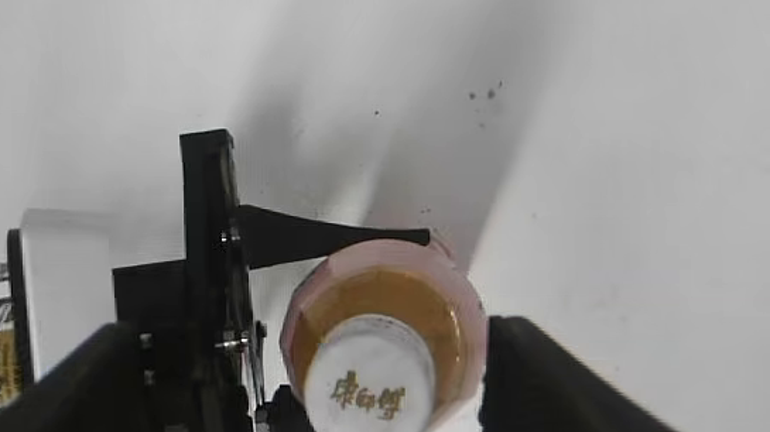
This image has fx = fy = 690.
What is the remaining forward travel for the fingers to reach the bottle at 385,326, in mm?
37 mm or so.

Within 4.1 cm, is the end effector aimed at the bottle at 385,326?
Yep.

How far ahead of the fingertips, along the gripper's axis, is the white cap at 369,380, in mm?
Estimated 25 mm.

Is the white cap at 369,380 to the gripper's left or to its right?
I'm going with right.

